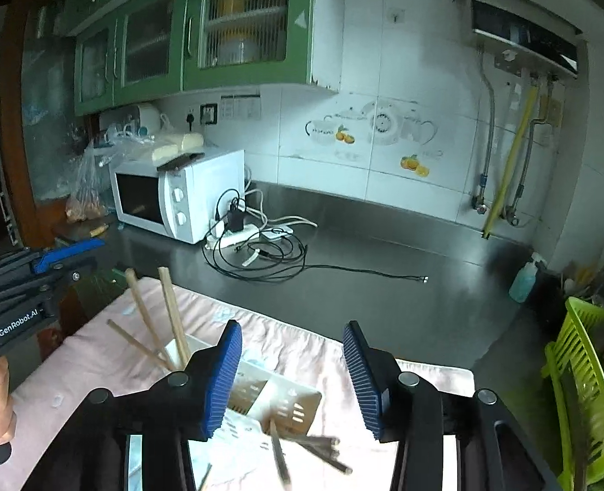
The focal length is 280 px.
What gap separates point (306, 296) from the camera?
0.652 metres

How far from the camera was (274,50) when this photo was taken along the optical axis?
22.62 inches

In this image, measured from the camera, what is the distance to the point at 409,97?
2.392 feet

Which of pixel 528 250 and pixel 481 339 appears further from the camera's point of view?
pixel 528 250

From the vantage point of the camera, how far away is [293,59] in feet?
1.682

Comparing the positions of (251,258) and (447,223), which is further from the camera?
(447,223)

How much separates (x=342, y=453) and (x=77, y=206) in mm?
1271

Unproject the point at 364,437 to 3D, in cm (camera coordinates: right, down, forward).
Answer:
(9.7, 28.5, 33.3)

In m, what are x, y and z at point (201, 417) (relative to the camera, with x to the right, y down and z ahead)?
(-0.026, 0.046, 0.060)

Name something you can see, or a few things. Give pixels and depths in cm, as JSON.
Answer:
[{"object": "holder", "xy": [278, 402], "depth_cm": 28.4}]

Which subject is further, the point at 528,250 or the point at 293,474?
the point at 528,250

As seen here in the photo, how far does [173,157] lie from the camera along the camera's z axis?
0.834 metres

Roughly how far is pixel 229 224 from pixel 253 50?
53.8cm

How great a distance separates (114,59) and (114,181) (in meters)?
0.469

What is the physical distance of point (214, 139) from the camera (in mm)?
1020

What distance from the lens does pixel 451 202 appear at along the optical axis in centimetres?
82.4

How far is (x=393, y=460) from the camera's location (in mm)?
296

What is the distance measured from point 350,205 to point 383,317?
46.0 centimetres
